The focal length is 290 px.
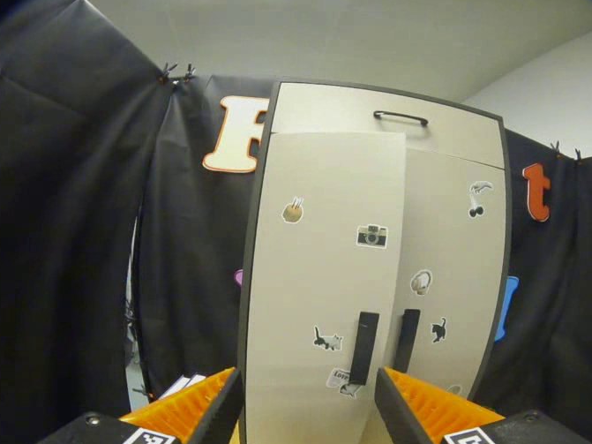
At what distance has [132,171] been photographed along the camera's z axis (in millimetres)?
741

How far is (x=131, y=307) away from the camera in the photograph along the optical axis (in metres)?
0.763

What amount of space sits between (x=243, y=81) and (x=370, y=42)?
5.377ft

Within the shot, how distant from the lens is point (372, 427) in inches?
17.27

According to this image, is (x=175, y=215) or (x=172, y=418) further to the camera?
(x=175, y=215)

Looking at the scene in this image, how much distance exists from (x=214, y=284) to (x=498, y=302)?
30.03 inches

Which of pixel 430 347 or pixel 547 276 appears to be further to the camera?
pixel 547 276

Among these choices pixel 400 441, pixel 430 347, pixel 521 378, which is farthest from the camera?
pixel 521 378

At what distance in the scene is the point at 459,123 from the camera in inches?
19.66

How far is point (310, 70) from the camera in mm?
2363

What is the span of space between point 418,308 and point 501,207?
0.962 ft

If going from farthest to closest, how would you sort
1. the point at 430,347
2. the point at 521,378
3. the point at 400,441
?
the point at 521,378, the point at 430,347, the point at 400,441

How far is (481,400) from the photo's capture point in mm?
746

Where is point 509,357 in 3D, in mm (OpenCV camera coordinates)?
(844, 585, 750)

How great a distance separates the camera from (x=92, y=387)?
53.5 cm

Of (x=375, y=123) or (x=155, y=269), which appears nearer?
(x=375, y=123)

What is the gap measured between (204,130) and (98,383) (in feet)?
3.229

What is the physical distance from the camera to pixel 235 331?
2.665 feet

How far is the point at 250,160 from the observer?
0.837 m

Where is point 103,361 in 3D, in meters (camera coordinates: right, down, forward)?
(-0.601, 0.457, 0.612)

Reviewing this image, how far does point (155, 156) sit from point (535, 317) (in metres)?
1.542

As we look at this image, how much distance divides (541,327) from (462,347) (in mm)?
746

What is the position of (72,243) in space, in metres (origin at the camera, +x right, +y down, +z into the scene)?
(-0.565, 0.041, 0.548)
